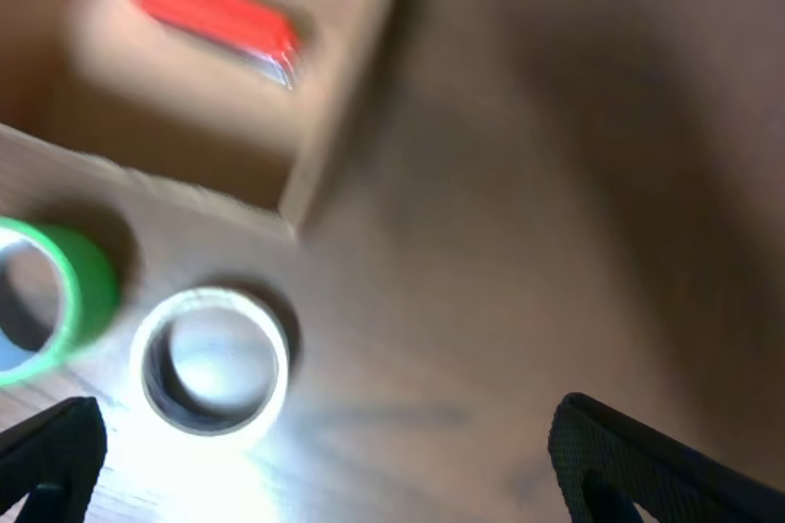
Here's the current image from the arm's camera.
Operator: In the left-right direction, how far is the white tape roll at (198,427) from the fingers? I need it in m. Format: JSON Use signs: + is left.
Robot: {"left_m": 0.078}
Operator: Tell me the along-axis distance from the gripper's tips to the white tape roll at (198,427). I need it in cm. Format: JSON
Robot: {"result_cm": 14.7}
